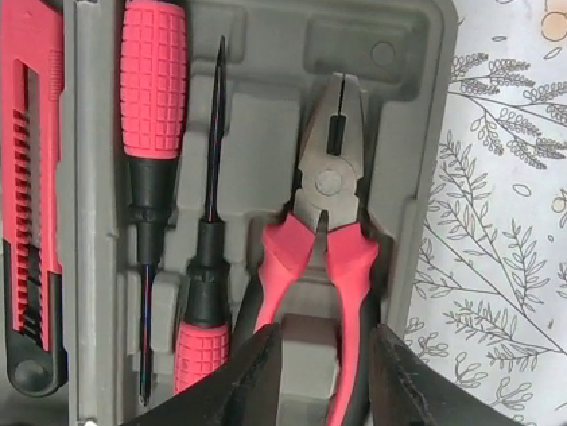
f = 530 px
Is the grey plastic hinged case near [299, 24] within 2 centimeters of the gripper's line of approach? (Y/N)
N
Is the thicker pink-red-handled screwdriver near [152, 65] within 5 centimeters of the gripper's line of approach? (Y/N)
N
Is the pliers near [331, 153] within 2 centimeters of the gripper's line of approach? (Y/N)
Y
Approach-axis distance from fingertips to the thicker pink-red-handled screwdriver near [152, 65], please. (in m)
About 0.089 meters
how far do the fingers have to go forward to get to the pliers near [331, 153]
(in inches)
About 2.9 inches
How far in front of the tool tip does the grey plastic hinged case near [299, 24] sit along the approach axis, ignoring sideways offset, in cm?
About 11.1 centimeters
